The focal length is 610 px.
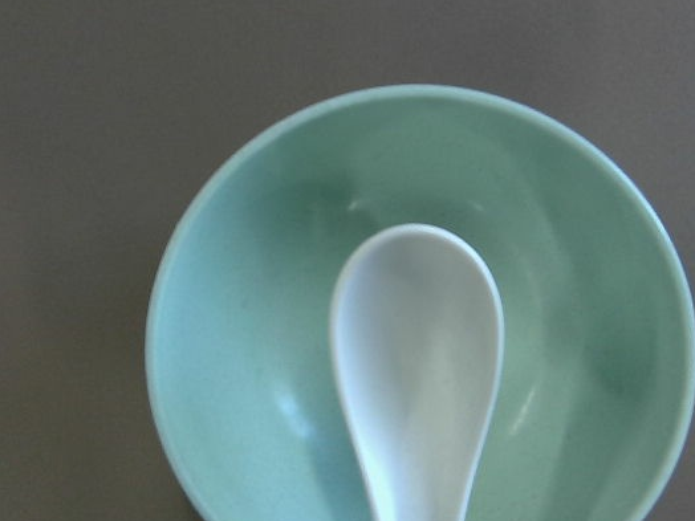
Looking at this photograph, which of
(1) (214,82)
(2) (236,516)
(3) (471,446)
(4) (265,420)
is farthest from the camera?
(1) (214,82)

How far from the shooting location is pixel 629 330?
0.522 ft

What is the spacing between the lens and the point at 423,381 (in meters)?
0.144

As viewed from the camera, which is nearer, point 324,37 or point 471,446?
point 471,446

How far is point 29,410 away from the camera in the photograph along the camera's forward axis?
219 mm

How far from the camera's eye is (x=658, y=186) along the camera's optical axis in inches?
7.36

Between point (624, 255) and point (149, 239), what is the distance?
0.148 metres

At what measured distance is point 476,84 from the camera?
0.192 meters

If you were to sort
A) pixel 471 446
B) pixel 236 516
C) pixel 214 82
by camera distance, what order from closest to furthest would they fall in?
pixel 471 446 < pixel 236 516 < pixel 214 82

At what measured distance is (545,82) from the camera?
189 millimetres

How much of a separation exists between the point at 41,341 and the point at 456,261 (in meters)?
0.152

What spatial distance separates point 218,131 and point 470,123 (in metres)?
0.091

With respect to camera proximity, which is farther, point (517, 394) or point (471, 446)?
point (517, 394)

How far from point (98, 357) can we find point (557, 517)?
0.511 feet

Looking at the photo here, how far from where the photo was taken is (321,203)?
17.7cm

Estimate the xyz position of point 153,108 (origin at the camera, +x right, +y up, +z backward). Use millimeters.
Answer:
(-65, 51, -206)

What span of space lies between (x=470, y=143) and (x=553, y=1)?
6.6 centimetres

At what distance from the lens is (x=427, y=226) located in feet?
0.606

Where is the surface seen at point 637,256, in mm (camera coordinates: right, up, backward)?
(70, 1, -146)

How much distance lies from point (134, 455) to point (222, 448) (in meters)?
0.064

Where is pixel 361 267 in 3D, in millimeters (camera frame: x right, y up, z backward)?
(3, -2, -152)

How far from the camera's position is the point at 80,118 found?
210mm

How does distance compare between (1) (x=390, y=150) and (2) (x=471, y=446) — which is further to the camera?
(1) (x=390, y=150)
